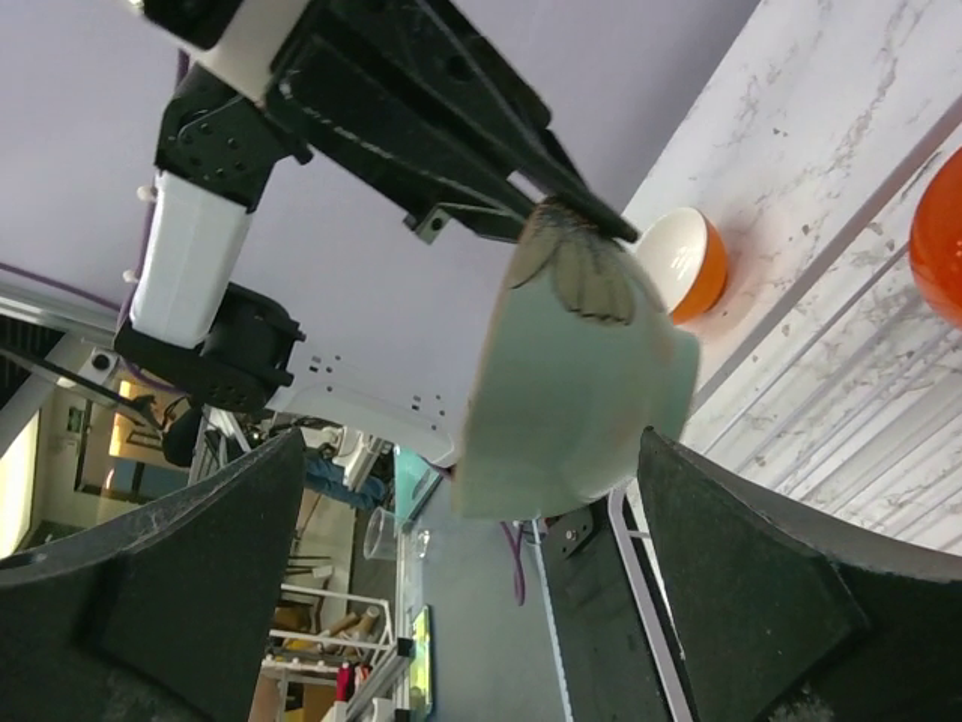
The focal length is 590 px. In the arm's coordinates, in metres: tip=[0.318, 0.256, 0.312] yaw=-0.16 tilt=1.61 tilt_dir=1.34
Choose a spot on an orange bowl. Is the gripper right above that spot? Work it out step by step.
Orange bowl: pixel (937, 224)
Where the gripper would land: right of the picture
Offset right in the picture ≈ 0.083 m (measured parallel to the ground, though from here the point appears left of the landing spot)
Offset up in the picture ≈ 0.134 m
Picture right, in the arm's axes = (cos(yaw), sin(yaw)) = (cos(-0.16), sin(-0.16)) = (0.987, -0.159)
Picture up, in the arm's axes = (-sin(yaw), cos(yaw)) = (0.159, 0.987)
Move = offset right · picture right + offset up · picture up = 0.083 · (0.987, -0.159) + 0.134 · (0.159, 0.987) = (0.103, 0.119) m
Goal = tip + move = (0.318, 0.256) + (0.103, 0.119) = (0.421, 0.375) m
Distance to move = √(0.103² + 0.119²) = 0.157 m
Lined up (within 0.02 m)? 0.157 ≥ 0.02, so no
